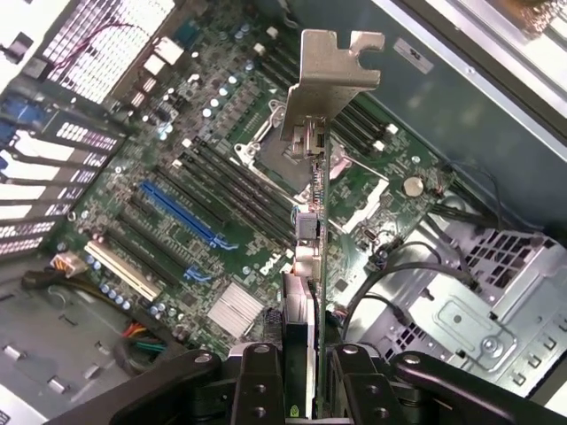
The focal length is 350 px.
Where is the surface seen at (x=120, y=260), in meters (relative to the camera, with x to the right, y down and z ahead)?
(-0.165, 0.045, 0.354)

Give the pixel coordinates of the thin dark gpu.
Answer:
[312,189]

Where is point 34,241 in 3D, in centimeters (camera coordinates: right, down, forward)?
(-24.1, 2.4, 33.6)

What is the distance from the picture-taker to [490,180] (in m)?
0.319

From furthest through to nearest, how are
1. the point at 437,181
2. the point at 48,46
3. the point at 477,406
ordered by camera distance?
the point at 437,181 → the point at 48,46 → the point at 477,406

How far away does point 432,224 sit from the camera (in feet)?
1.203

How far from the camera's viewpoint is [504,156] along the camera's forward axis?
0.259 metres

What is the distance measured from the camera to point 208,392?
9.3 cm

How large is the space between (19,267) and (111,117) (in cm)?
16.2

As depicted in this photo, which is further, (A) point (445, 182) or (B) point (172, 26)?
(A) point (445, 182)

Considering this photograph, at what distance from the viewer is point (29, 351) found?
0.823 feet

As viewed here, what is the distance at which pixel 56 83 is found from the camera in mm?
253

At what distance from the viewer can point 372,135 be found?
34.7 centimetres

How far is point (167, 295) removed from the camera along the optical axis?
1.183 ft

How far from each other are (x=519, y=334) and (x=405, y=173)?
171mm

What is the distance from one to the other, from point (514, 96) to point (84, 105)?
12.50 inches

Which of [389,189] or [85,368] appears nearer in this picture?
[85,368]

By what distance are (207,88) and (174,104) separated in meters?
0.038
